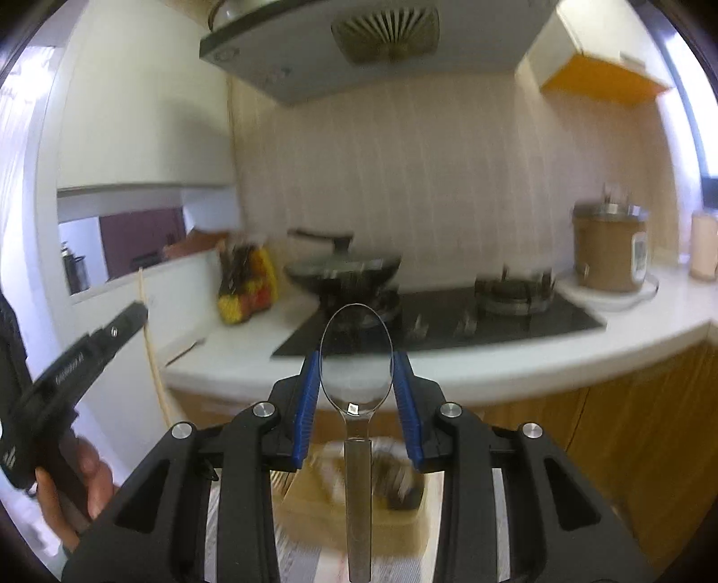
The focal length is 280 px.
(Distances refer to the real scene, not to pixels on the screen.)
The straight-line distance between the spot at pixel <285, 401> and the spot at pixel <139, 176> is 82.3 cm.
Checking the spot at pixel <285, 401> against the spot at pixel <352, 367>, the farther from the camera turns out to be the spot at pixel <352, 367>.
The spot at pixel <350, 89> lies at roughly 81.4 cm from the camera.
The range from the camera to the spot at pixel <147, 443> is 47.6 cm.
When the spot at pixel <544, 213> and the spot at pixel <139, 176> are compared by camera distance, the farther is the spot at pixel <544, 213>.
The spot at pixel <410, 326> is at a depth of 60.1 cm.
